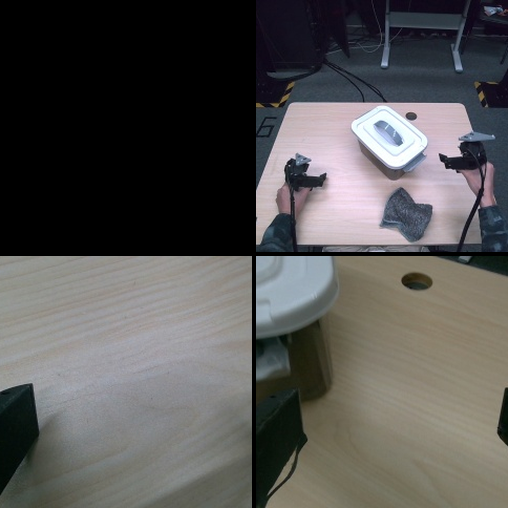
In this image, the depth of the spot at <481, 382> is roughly 26 centimeters.
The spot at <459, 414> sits 24 centimeters from the camera.
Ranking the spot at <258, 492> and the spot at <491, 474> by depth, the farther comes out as the spot at <491, 474>.
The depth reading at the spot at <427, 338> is 29 centimeters.
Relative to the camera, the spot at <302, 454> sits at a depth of 21 centimeters.
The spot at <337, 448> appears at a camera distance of 22 centimeters.
